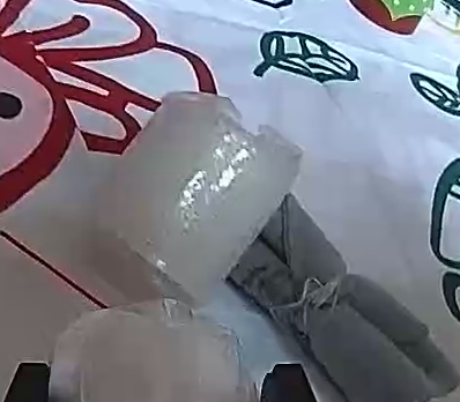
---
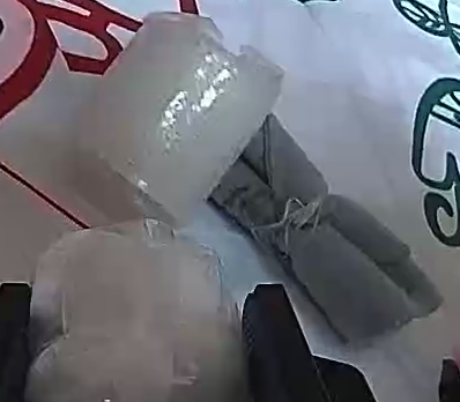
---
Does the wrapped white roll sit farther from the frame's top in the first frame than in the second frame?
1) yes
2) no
1
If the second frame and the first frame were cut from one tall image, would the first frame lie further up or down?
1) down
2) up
2
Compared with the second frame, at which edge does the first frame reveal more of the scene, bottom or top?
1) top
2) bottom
1
